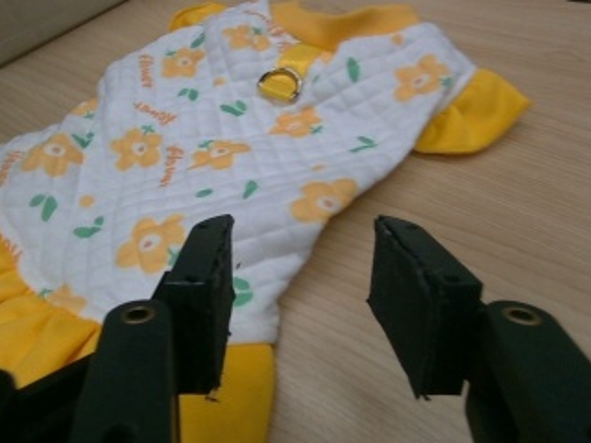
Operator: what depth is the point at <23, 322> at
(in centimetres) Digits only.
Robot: 14.4
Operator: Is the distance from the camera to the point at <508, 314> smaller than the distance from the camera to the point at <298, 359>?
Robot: yes
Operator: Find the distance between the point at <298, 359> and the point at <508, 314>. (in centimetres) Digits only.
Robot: 8.8
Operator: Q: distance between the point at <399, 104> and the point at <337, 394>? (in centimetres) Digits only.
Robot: 14.1
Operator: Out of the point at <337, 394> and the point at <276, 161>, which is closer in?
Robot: point at <337, 394>
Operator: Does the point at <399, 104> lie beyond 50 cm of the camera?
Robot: no
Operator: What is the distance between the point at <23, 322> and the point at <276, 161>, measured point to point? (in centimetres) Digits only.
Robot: 12.3
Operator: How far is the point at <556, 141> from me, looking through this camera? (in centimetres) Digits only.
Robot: 20.5
